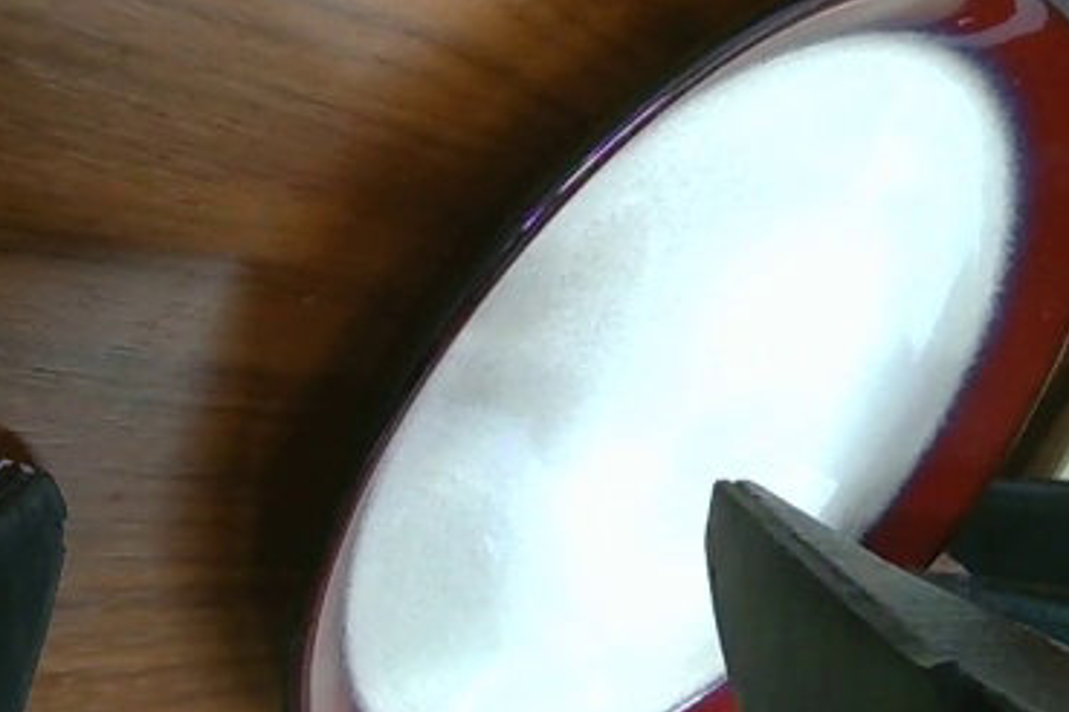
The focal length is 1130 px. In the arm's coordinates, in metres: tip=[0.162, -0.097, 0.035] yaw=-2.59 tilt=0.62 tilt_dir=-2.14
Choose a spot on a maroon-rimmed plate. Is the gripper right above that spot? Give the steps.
Maroon-rimmed plate: pixel (803, 282)
Where the gripper would land: (289, 388)
Offset right in the picture ≈ 0.103 m
Offset up in the picture ≈ -0.012 m (measured in the arm's xy plane; from this camera angle, the point appears above the landing spot)
Picture right, in the arm's axes = (cos(yaw), sin(yaw)) = (cos(-2.59), sin(-2.59)) = (-0.852, -0.524)
Picture up, in the arm's axes = (-sin(yaw), cos(yaw)) = (0.524, -0.852)
Move = offset right × picture right + offset up × picture up = 0.103 × (-0.852, -0.524) + (-0.012) × (0.524, -0.852) = (-0.094, -0.044) m
Goal = tip + move = (0.162, -0.097) + (-0.094, -0.044) = (0.068, -0.141) m
Length of the move = √((-0.094)² + (-0.044)²) = 0.104 m
Lined up (within 0.02 m)? 0.104 ≥ 0.02, so no
